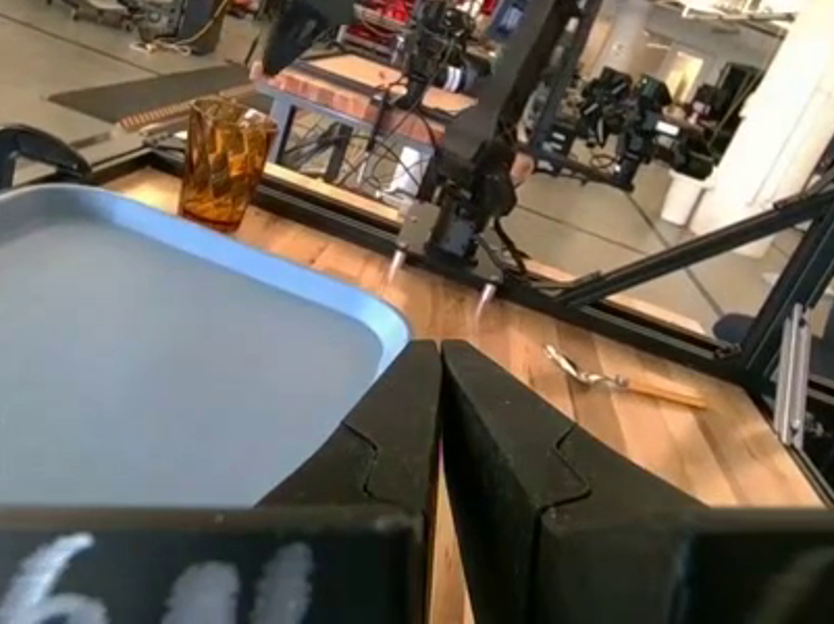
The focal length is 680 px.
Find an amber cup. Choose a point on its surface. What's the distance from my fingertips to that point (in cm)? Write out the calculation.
Where the fingertips would meet: pixel (445, 373), depth ≈ 11.0 cm
Amber cup: pixel (233, 132), depth ≈ 67.3 cm
Forward = object depth − fingertip depth = 67.3 − 11.0 = 56.3 cm
Right of the fingertips ≈ -15.9 cm
Down from the fingertips ≈ -14.2 cm
Total distance = √(forward² + right² + down²) = √(56.3² + (-15.9)² + (-14.2)²) = 60.2 cm
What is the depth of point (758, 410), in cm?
71.3
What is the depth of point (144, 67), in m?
4.948
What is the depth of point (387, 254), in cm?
77.2
